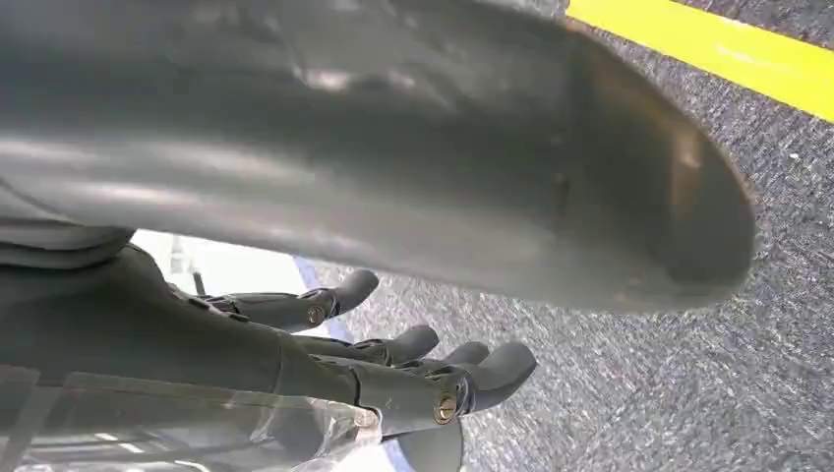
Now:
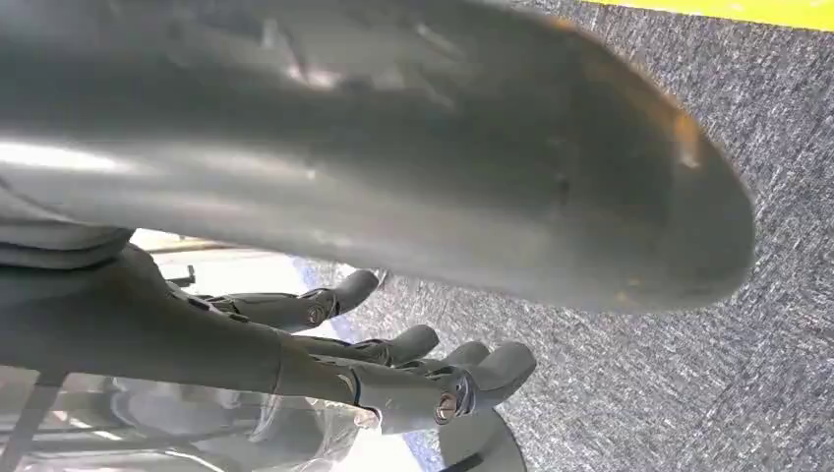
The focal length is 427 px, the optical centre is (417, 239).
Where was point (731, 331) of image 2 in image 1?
[647, 344]
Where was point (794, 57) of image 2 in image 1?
[739, 113]
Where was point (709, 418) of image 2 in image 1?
[618, 414]
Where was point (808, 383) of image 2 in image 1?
[698, 396]
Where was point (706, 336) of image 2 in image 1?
[627, 345]
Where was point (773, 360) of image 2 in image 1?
[675, 373]
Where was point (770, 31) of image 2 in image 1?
[724, 86]
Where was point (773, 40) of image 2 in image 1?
[725, 94]
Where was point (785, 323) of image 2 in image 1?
[690, 343]
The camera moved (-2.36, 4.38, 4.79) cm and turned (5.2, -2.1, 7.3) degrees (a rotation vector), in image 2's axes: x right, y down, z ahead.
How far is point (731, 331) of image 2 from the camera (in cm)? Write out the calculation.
Match in image 1: (647, 344)
Lens distortion: small
With the camera's turn undone = (647, 344) rotated by (-5.2, 2.1, -7.3) degrees = (688, 356)
Shift in x = 688 - 731 = -43 px
Pixels from centre = 688 - 417 = 271 px
Depth = (focal length * move right - pixels from centre * move ahead) / shift = (427 * (-2.36) - 271 * 4.79) / (-43) = (-1007.72 - 1298.09) / (-43) = -2305.81 / (-43) = 53.6 cm
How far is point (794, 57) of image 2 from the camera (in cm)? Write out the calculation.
Match in image 1: (739, 113)
Lens distortion: small
With the camera's turn undone = (739, 113) rotated by (-5.2, 2.1, -7.3) degrees = (739, 111)
Shift in x = 739 - 794 = -55 px
Pixels from centre = 739 - 417 = 322 px
Depth = (focal length * move right - pixels from centre * move ahead) / shift = (427 * (-2.36) - 322 * 4.79) / (-55) = (-1007.72 - 1542.38) / (-55) = -2550.1 / (-55) = 46.4 cm
